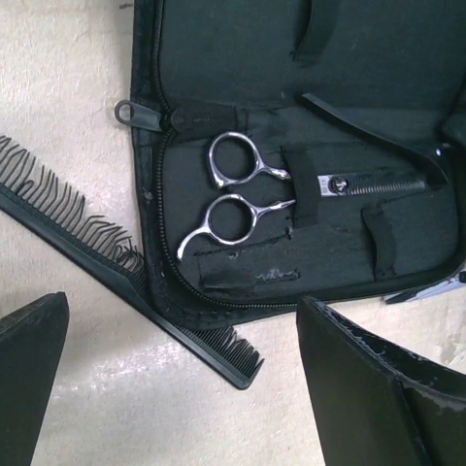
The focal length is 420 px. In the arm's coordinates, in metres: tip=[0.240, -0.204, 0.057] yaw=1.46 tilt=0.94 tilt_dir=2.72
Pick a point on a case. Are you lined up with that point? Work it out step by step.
Case: at (343, 80)
Spot straight below the gripper: (148, 294)
Offset right in the image ≈ 0.101 m
Offset up in the image ≈ 0.111 m
Image right, in the arm's axes = (cos(yaw), sin(yaw)) = (cos(1.46), sin(1.46)) = (0.111, 0.994)
Image up, in the arm's axes = (-sin(yaw), cos(yaw)) = (-0.994, 0.111)
Move = offset right · image right + offset up · image up = 0.101 · (0.111, 0.994) + 0.111 · (-0.994, 0.111) = (-0.099, 0.113) m
Goal = tip + move = (0.240, -0.204) + (-0.099, 0.113) = (0.141, -0.091) m
Length of the move = √((-0.099)² + 0.113²) = 0.150 m
Lined up (within 0.02 m)? 0.150 ≥ 0.02, so no
